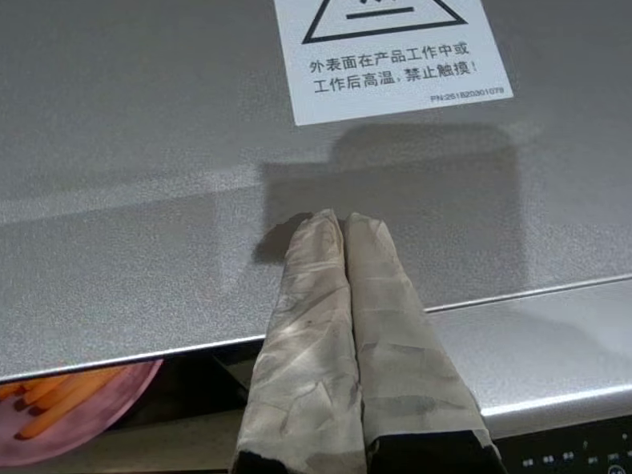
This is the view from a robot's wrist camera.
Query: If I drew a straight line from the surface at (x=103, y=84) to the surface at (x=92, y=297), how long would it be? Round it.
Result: 3 inches
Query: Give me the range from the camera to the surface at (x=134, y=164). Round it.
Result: 6 inches.
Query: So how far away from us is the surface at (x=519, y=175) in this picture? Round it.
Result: It's 6 inches away.
